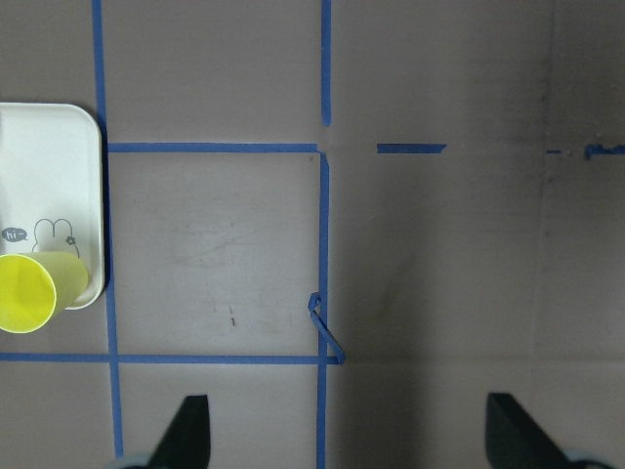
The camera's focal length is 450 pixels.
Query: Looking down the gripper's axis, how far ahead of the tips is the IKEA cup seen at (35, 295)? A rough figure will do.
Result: 314 mm
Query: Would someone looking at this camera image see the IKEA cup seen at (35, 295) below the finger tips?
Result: no
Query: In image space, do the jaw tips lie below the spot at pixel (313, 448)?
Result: no
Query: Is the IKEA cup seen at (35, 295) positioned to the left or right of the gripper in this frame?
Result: left
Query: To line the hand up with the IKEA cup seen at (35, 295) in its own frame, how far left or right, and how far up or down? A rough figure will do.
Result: left 308 mm / down 38 mm
